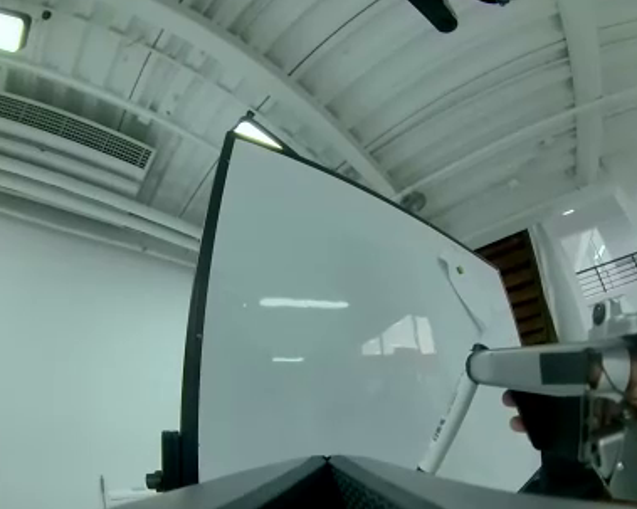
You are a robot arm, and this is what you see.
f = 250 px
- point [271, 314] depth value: 35.6cm
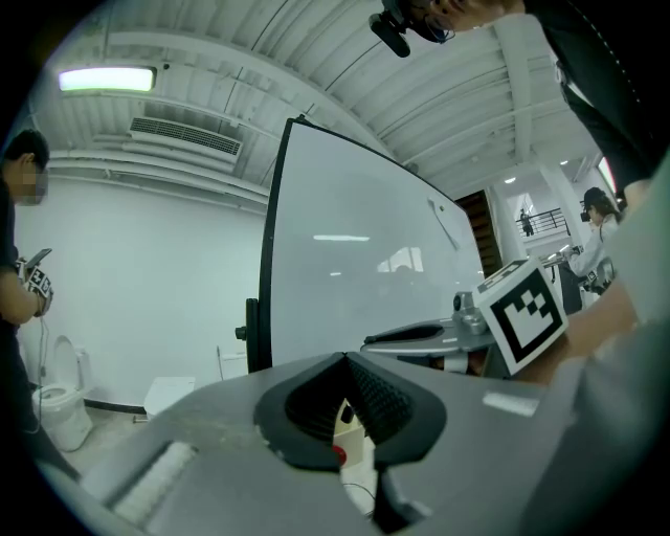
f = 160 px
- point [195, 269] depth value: 143.3cm
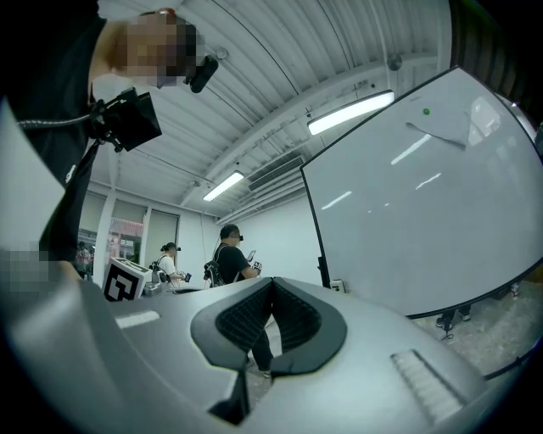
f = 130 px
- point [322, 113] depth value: 139.1cm
